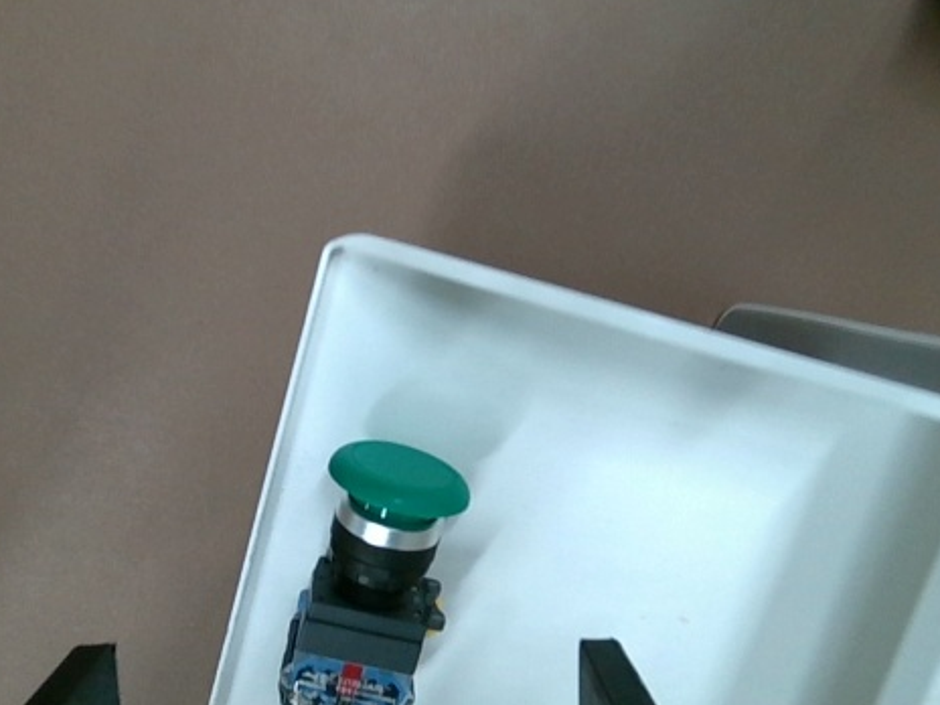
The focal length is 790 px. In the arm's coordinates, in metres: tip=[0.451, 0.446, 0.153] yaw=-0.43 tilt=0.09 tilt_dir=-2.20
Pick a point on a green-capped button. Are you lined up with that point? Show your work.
Green-capped button: pixel (402, 487)
Where the gripper would land: (358, 573)
Error right in the picture: about 0.011 m
Error up in the picture: about 0.022 m
Picture right, in the arm's axes = (cos(yaw), sin(yaw)) = (cos(-0.43), sin(-0.43)) = (0.909, -0.417)
Picture up, in the arm's axes = (-sin(yaw), cos(yaw)) = (0.417, 0.909)
Move = error right * picture right + error up * picture up = 0.011 * (0.909, -0.417) + 0.022 * (0.417, 0.909) = (0.019, 0.015) m
Target = tip + move = (0.451, 0.446) + (0.019, 0.015) = (0.470, 0.461) m
Distance to move = sqrt(0.019^2 + 0.015^2) = 0.024 m
Lined up (within 0.02 m)? 0.024 >= 0.02, so no
